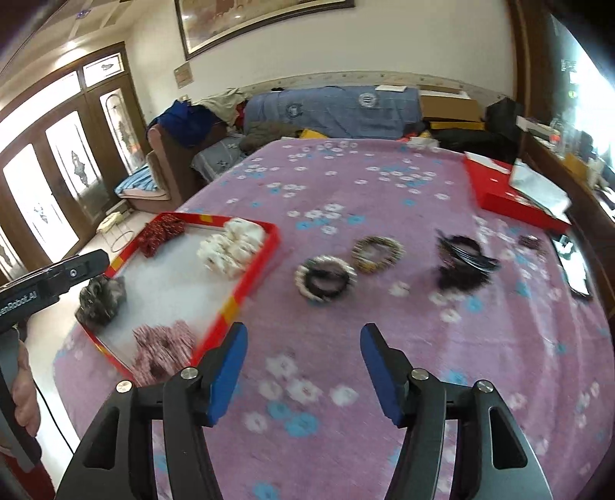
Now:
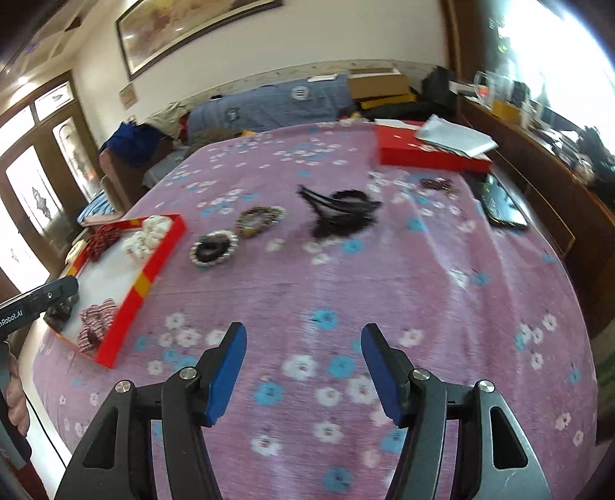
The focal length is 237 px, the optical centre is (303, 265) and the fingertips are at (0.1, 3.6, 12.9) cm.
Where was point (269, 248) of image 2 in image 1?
[394, 292]
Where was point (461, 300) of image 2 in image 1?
[549, 369]
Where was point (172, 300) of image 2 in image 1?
[274, 337]
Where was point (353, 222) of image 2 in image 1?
[473, 276]
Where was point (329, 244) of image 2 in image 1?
[453, 298]
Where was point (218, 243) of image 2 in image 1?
[331, 273]
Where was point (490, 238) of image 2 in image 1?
[570, 309]
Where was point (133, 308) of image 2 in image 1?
[217, 339]
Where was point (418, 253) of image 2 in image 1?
[524, 320]
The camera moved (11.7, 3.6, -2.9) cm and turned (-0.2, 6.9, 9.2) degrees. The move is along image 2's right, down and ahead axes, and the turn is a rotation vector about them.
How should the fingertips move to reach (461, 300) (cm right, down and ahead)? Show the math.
In image 1: (549, 369)
Lens distortion: too large to triangulate
Depth by eye ≈ 19.1 cm
Right of the camera ≈ 15.4 cm
Down from the camera ≈ 3.5 cm
Offset = (right, down, depth) - fingertips = (15.4, 3.5, 19.1) - (0.1, 3.6, 12.9) = (15.3, -0.1, 6.2) cm
Is that point where the fingertips would close? no
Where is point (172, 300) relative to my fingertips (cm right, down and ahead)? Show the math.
In image 1: (274, 337)
Lens distortion: too large to triangulate
Depth by eye ≈ 25.8 cm
Right of the camera ≈ -16.2 cm
Down from the camera ≈ 4.3 cm
Offset = (right, down, depth) - fingertips = (-16.2, 4.3, 25.8) - (0.1, 3.6, 12.9) = (-16.3, 0.7, 12.9) cm
Is that point where the fingertips would close? no
